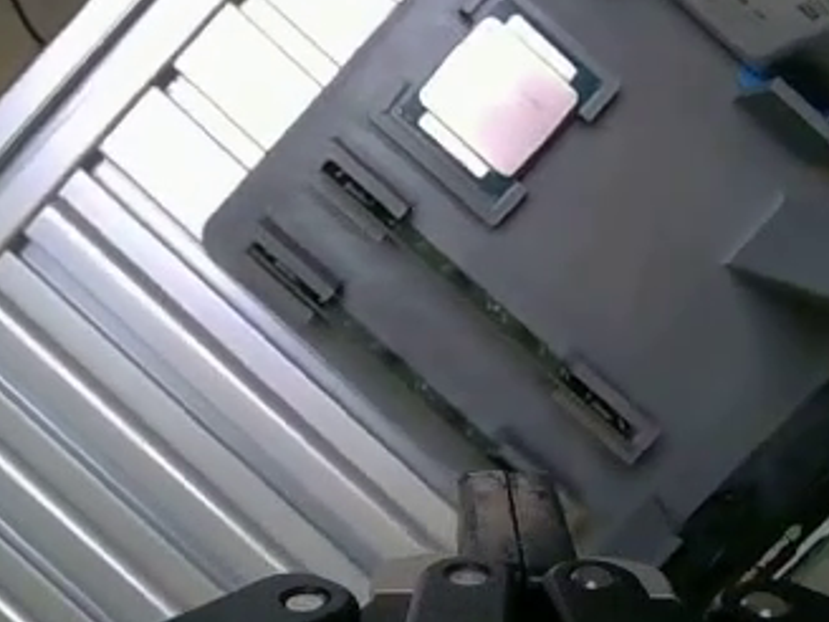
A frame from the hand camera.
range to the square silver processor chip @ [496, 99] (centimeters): 32.9
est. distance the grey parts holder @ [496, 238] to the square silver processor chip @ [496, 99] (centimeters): 4.8
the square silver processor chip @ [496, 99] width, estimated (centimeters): 4.3
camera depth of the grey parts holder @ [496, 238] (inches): 13.5
